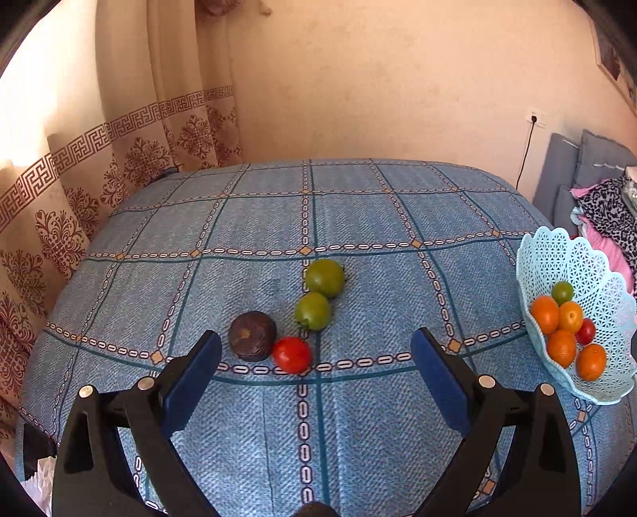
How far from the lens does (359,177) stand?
39.8 centimetres

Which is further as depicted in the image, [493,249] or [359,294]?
[493,249]

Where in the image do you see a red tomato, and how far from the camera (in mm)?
(292, 354), 159 mm

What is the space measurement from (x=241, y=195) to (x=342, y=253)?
194 millimetres

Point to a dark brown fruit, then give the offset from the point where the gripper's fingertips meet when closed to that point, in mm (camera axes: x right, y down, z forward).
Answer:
(252, 336), offset (-45, 18, 35)

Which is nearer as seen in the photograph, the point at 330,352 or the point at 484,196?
the point at 330,352

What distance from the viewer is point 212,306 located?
207 mm

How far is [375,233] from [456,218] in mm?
129

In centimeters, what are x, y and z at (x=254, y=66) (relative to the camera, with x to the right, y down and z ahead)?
(-25.6, -82.4, 75.9)

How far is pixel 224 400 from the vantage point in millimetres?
149

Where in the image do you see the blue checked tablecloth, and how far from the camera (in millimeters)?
[358, 215], 306 millimeters

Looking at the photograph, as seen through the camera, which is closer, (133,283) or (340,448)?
(340,448)

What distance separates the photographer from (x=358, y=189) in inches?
14.42

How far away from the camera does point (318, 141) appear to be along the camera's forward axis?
100.6 cm

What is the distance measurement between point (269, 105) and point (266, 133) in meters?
0.13

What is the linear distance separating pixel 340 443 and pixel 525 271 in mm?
239

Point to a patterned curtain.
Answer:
(79, 167)

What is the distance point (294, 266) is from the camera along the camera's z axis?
249 millimetres

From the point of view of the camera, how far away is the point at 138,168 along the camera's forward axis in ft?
1.51

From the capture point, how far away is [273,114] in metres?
0.92

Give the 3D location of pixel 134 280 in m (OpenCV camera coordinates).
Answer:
(-0.213, 0.021, 0.229)
